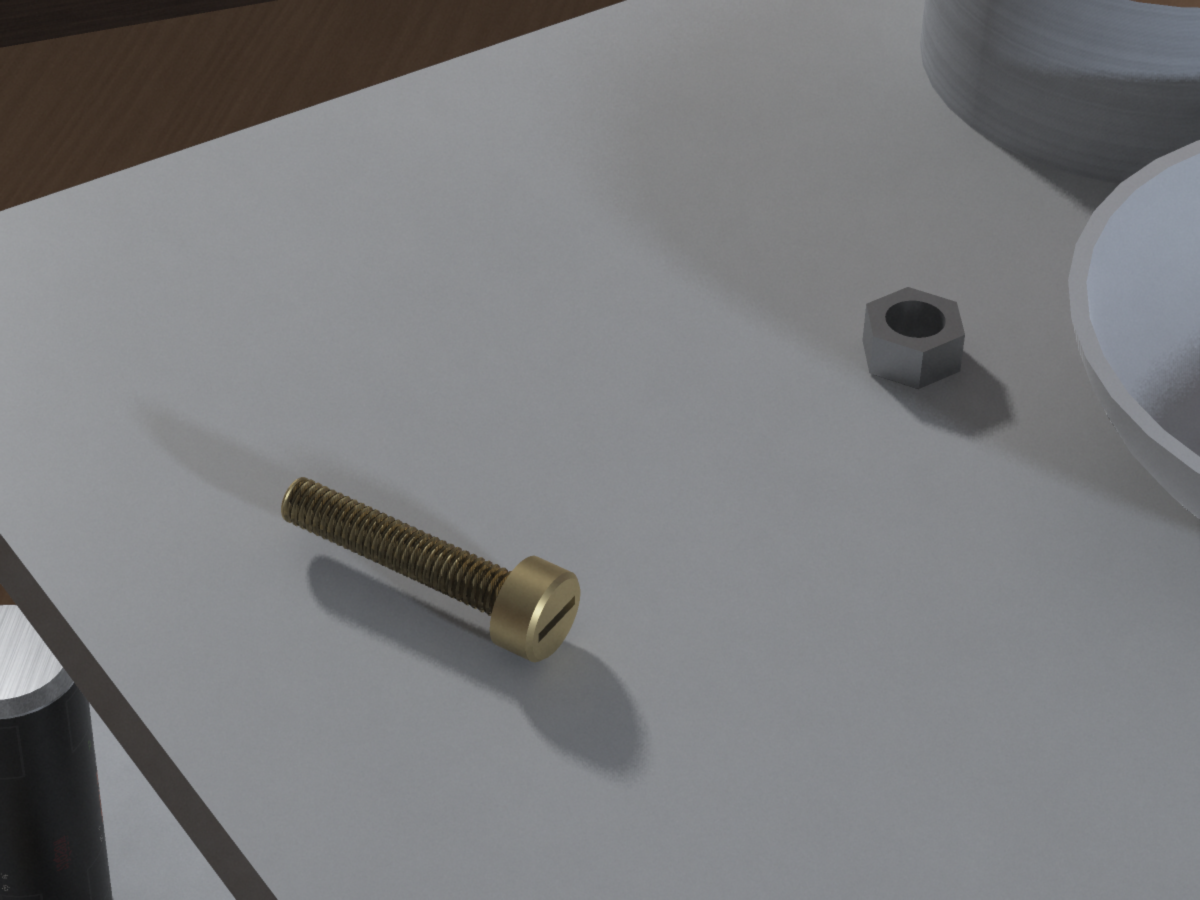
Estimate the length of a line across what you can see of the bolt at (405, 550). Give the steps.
Physical size ≈ 5.2 cm
Edge pixels: (284, 495), (571, 625)
Apparent size = √((571 − 284)² + (625 − 495)²) = 315 px
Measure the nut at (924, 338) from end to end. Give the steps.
Physical size ≈ 1.7 cm
Edge pixels: (863, 331), (963, 344)
Apparent size = √((963 − 863)² + (344 − 331)²) = 101 px
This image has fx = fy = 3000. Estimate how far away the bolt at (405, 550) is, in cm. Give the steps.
Depth = focal length × physical size / apparent size = 3000 × 5.2 / 315 = 49.5 cm
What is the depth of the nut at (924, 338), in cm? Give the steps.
Depth = focal length × physical size / apparent size = 3000 × 1.7 / 101 = 50.5 cm
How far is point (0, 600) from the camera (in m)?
2.480
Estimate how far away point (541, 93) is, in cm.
58.8
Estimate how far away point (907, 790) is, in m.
0.449
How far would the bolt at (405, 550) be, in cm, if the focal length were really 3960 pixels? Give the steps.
Depth = focal length × physical size / apparent size = 3960 × 5.2 / 315 = 65.4 cm
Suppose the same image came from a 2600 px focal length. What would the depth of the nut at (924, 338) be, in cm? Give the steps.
Depth = focal length × physical size / apparent size = 2600 × 1.7 / 101 = 43.8 cm
